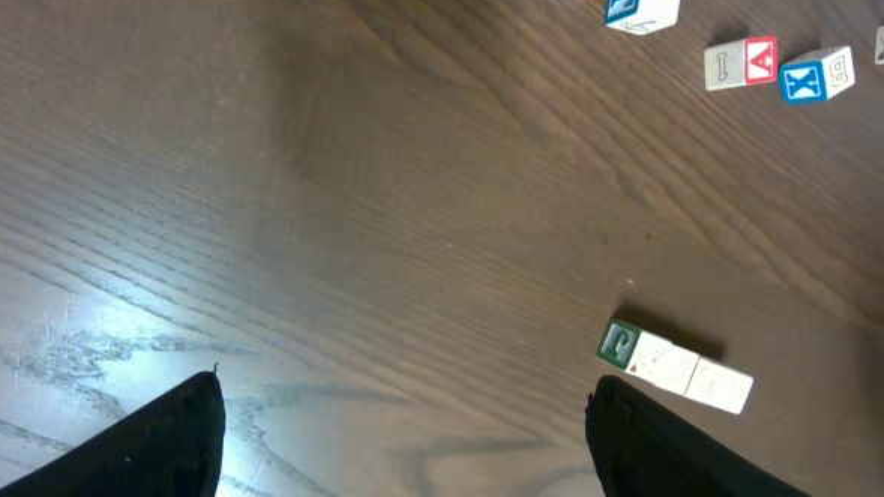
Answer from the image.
Camera view: the blocks seen at [674, 365] left or right of the gripper?

right

Tell me whether the jaws would still fall short of the blocks seen at [674, 365] once pushed 44 cm along their axis. Write 1 for yes and 0 for no.

0

